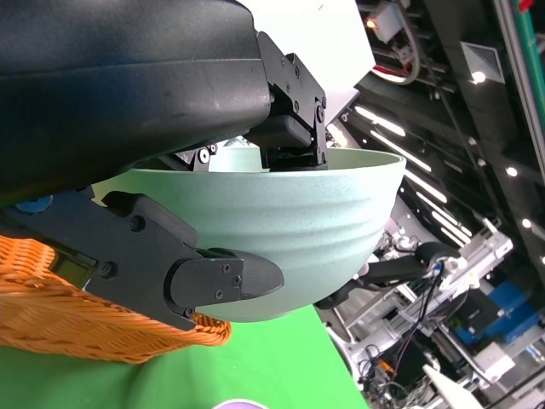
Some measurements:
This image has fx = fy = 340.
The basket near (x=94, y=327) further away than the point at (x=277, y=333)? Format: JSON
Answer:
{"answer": false}
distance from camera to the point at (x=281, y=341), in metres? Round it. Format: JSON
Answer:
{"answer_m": 0.6}
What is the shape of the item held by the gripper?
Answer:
Rounded, with an open top.
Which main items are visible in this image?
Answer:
The image shows a black gripper, a pale green bowl, an orange woven basket, a green surface, and background equipment with cables and lights.
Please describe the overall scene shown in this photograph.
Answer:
A black robotic gripper is holding a pale green bowl over a bright green surface, with an orange woven basket nearby. The background shows robotic equipment, cables and ceiling lights in what appears to be an indoor workspace. The view appears to be tilted.
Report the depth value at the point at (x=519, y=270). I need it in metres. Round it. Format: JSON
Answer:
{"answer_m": 6.2}
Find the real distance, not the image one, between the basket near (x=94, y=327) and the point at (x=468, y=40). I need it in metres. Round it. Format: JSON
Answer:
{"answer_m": 4.7}
